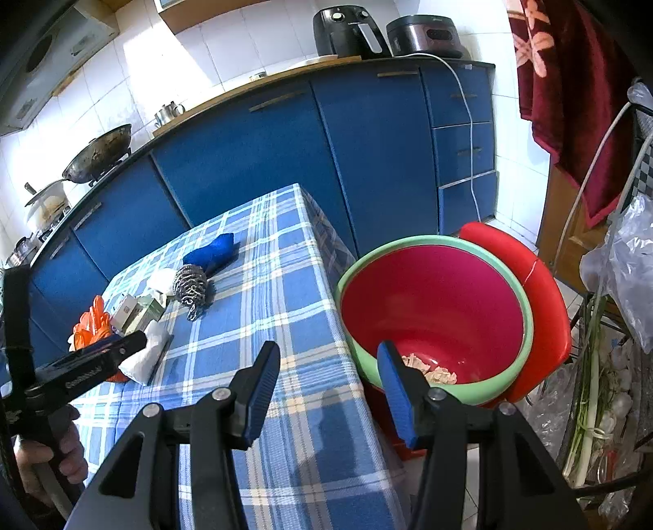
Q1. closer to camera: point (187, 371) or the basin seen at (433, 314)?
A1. Point (187, 371) is closer.

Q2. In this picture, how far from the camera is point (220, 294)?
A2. That's 11 in.

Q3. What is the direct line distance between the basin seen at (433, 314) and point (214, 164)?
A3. It's about 25 in.

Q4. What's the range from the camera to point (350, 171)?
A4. Somewhere near 28 in.

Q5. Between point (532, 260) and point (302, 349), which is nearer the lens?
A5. Point (302, 349).

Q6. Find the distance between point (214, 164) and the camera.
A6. Looks like 22 in.

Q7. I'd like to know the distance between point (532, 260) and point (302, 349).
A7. Around 12 in, point to point.

